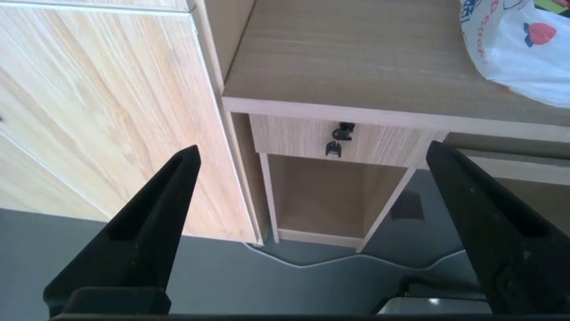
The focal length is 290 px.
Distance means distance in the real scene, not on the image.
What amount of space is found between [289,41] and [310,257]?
0.722m

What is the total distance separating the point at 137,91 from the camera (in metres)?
0.418

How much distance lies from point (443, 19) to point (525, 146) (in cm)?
24.7

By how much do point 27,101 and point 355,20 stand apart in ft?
1.821

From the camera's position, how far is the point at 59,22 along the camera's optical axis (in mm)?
339

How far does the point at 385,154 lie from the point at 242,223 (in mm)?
456

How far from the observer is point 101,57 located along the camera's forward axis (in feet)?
1.228

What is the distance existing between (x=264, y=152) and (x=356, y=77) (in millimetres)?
205

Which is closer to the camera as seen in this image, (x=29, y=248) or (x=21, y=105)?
(x=21, y=105)

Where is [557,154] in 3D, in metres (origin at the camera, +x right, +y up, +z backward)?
(0.441, 0.018, -0.465)

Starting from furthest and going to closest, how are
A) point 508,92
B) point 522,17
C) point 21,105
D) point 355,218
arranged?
point 355,218, point 21,105, point 508,92, point 522,17

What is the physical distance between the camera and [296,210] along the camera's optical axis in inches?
36.69

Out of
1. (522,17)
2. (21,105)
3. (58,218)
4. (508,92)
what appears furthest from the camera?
(58,218)

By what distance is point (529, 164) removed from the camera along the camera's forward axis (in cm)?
46.3

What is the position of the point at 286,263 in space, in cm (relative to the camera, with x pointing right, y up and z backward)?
(1.1, -32.3, -96.6)

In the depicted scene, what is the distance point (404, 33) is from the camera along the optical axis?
1.551 ft

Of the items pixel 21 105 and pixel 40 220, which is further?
pixel 40 220

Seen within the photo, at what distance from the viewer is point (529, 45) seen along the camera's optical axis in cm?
31.9

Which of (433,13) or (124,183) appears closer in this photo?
(433,13)

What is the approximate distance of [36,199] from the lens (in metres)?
0.868

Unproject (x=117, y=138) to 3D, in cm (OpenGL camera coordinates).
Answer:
(-30.0, 4.8, -52.7)

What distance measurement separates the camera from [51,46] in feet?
1.213

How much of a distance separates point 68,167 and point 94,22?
1.477 ft
